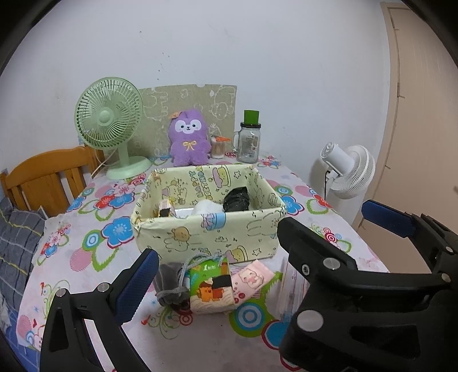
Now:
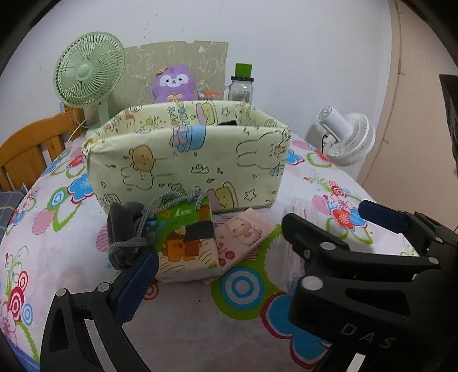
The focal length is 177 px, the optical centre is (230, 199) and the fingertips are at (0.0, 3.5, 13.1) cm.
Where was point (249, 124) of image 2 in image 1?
[256, 194]
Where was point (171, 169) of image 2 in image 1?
[201, 240]
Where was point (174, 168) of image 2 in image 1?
[203, 239]
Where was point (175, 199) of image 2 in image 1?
[203, 258]
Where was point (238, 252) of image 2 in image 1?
[247, 294]
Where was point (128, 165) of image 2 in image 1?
[170, 237]
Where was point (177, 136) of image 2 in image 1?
[206, 221]
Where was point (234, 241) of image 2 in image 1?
[244, 286]
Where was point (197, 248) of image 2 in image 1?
[220, 293]
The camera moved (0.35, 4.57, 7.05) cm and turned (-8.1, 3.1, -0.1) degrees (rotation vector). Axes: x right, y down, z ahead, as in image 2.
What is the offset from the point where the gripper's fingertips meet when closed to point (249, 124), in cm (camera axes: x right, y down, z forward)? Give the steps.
Same point in image 1: (256, 194)
Lens distortion: too large to triangulate
Estimated depth ≈ 23.2 cm
Right of the camera ≈ 2.7 cm
Down from the camera ≈ -10.7 cm
From the fingertips = (right, down, depth) - fingertips = (2.7, -10.7, 23.2) - (0.0, 3.5, 13.1) = (2.7, -14.2, 10.1) cm
Between the fingers? no
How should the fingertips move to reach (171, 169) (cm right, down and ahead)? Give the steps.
Same point in image 1: (201, 240)
Lens distortion: small
Without the rotation = (201, 240) rotated by (8.1, -3.1, 0.1) degrees = (192, 215)
Disparity in y = 215 - 169 = 46 px
Pixels from centre = 215 - 199 = 16 px
Depth = (focal length · move down - pixels from centre · move ahead) / disparity = (177 · 4.57 - 16 · 7.05) / 46 = (808.89 - 112.8) / 46 = 696.09 / 46 = 15.1 cm
Right of the camera ≈ -5.3 cm
Down from the camera ≈ -2.7 cm
From the fingertips = (right, down, depth) - fingertips = (-5.3, -2.7, 15.1) - (0.0, 3.5, 13.1) = (-5.3, -6.2, 2.0) cm
Between the fingers? no
